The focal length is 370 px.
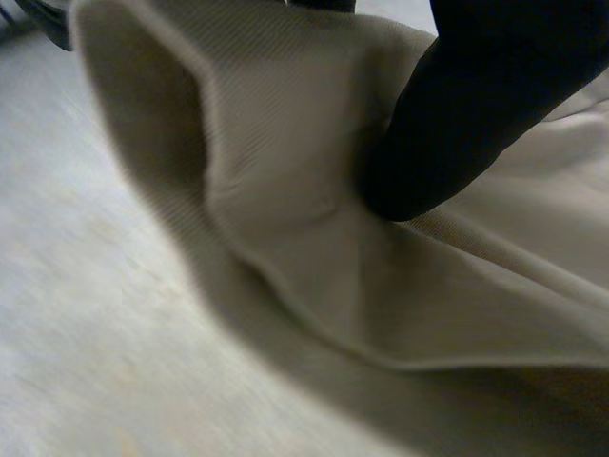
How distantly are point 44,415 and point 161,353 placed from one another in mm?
207

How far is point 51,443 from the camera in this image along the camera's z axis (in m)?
0.610

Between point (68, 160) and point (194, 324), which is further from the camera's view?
point (68, 160)

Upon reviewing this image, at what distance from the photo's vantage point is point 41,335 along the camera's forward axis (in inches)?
27.36

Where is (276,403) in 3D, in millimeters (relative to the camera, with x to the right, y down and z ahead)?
(-50, 297, 645)

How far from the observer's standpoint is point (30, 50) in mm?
1111

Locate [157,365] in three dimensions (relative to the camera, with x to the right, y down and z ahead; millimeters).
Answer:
(-268, 242, 672)

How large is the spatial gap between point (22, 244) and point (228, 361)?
20.49 inches

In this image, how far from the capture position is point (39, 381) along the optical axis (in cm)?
65.6

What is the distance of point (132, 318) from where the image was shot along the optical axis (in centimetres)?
71.4

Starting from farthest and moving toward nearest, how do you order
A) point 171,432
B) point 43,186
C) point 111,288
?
point 43,186 → point 111,288 → point 171,432

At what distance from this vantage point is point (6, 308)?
2.359 feet

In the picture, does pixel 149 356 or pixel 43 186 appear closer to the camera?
pixel 149 356

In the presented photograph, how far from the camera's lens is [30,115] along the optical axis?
0.976 meters

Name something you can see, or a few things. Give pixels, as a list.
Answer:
- tan garment (285, 191)

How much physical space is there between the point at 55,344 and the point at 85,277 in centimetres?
13.5

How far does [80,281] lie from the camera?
0.750 meters

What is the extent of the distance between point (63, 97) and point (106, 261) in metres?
0.552
